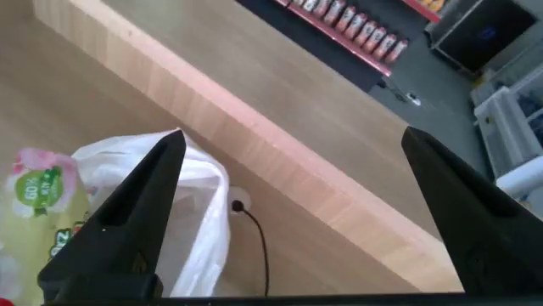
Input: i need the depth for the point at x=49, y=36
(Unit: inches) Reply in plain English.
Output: The camera is 20.2 in from the point at x=49, y=36.
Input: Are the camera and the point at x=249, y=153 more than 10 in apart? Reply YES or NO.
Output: YES
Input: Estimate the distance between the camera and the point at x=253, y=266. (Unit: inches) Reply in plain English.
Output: It's 16.7 in away.
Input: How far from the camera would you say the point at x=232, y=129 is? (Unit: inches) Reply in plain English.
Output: Depth: 18.3 in.
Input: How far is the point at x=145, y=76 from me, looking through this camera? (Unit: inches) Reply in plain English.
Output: 19.1 in or so.
